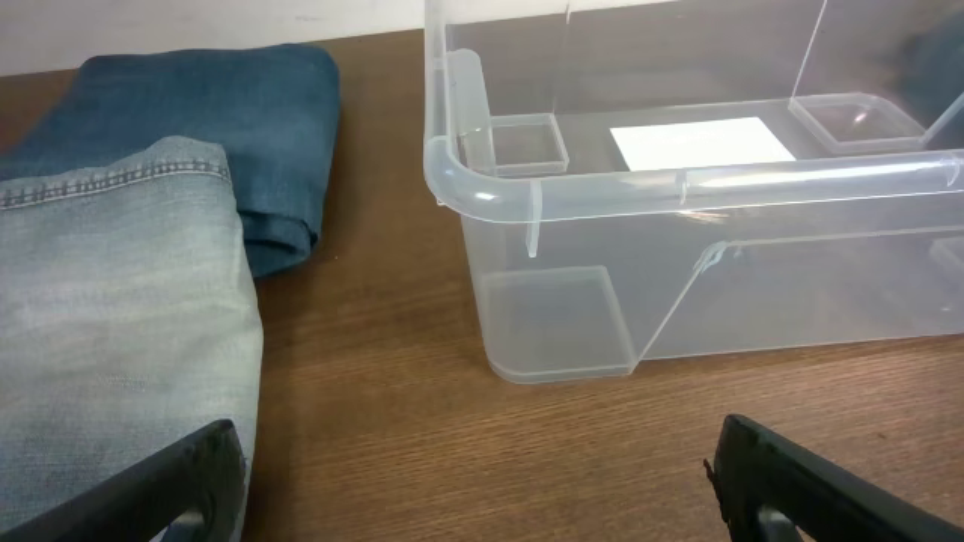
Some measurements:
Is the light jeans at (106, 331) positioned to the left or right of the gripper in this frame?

Left

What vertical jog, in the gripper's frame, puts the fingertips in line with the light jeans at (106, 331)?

5.4 centimetres down

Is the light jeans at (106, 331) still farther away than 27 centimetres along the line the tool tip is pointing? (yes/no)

No

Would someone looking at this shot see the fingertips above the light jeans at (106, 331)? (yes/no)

No

